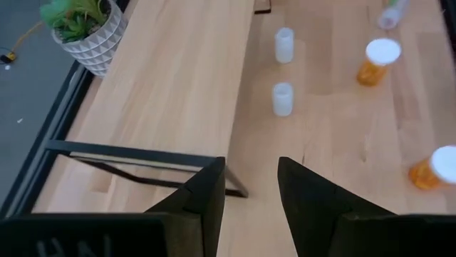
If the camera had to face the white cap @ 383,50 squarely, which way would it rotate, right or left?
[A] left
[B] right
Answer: B
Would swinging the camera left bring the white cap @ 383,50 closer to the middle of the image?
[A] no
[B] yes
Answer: A
